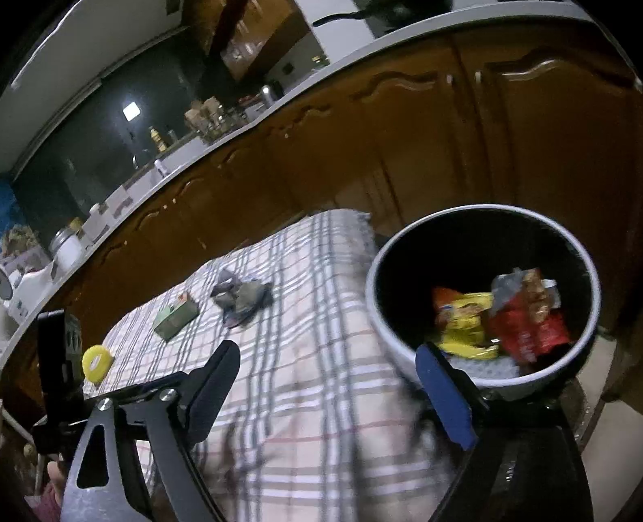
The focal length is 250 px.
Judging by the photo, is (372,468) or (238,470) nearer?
(372,468)

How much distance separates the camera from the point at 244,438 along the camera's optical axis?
0.495ft

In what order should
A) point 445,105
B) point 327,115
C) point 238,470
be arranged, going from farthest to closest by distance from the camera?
point 327,115, point 445,105, point 238,470

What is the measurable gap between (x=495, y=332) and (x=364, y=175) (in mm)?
770

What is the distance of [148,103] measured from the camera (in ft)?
4.170

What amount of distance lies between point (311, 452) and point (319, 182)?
1123 mm

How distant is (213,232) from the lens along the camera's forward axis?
1314mm

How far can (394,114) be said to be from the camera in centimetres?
54.7

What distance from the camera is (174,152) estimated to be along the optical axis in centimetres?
138.7

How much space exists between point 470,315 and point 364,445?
4.98 inches

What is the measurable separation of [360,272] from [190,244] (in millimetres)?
1274

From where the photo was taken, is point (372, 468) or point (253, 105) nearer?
point (372, 468)

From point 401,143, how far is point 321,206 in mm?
716

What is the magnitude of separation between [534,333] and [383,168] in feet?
2.293

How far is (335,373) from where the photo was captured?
16.6 centimetres

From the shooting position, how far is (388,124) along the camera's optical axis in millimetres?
587

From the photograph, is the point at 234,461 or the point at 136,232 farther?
the point at 136,232

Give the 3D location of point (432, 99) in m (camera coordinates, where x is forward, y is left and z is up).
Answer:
(0.427, -0.240, 0.359)

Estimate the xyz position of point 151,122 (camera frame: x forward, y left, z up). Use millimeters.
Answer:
(1315, 1249, 1042)

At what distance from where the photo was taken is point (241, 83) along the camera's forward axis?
151.7 cm

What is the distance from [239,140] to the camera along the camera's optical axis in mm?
1230

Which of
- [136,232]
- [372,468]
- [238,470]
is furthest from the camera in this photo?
[136,232]

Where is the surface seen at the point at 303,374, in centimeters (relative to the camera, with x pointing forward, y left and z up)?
(18.2, 1.4, -8.9)
